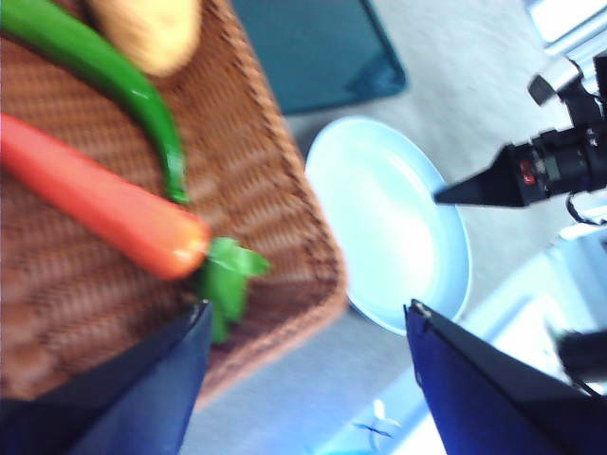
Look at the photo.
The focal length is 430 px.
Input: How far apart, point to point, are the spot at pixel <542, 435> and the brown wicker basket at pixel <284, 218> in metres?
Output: ~0.247 m
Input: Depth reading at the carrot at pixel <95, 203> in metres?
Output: ~0.228 m
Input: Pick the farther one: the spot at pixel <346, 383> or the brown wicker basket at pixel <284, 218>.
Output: the brown wicker basket at pixel <284, 218>
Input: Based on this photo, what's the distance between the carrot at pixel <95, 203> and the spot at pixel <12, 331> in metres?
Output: ~0.071 m
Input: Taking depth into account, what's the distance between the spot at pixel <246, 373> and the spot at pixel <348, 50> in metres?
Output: ~0.446 m
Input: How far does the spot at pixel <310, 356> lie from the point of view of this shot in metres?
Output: ~0.113 m
